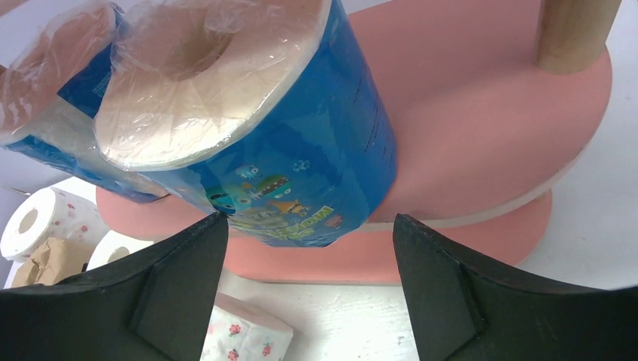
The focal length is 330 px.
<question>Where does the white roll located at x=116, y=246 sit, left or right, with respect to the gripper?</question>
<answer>Left</answer>
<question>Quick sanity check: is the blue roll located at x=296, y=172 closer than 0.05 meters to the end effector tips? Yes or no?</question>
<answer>Yes</answer>
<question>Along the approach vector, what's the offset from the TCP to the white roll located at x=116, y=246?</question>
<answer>0.103 meters</answer>
